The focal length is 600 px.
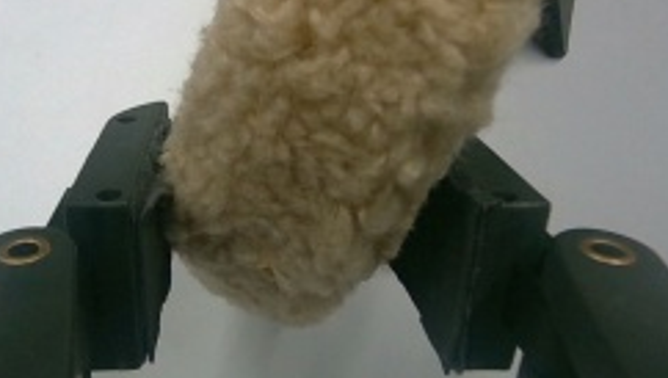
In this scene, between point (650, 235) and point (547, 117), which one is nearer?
point (650, 235)

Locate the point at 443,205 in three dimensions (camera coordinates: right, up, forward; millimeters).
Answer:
(15, -2, 89)

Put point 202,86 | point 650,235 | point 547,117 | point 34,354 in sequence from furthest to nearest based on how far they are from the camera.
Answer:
point 547,117
point 650,235
point 202,86
point 34,354

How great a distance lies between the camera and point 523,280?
0.084 m

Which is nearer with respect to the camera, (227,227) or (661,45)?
(227,227)

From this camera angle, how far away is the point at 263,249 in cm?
8.3

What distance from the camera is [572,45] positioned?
19.5 cm

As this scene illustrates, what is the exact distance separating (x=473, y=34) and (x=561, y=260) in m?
0.030

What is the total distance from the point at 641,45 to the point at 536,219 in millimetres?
139

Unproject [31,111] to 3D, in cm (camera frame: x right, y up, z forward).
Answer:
(-9.4, 2.4, 17.3)

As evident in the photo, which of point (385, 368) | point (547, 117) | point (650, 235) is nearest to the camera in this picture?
point (385, 368)

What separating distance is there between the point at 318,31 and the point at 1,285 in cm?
4.7

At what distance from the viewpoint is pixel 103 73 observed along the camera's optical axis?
183 millimetres

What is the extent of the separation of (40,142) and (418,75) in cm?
13.6

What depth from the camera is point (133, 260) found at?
7.7cm

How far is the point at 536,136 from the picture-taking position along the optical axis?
0.174 meters

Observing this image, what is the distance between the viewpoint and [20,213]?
5.98 inches

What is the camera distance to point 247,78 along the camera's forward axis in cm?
7.3

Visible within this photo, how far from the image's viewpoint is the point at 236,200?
80mm

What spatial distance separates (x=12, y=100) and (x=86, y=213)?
12.6 cm

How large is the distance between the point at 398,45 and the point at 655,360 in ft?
0.133

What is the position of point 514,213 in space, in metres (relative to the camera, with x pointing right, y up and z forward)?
(0.023, -0.003, 0.082)

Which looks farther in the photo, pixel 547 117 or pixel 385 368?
pixel 547 117
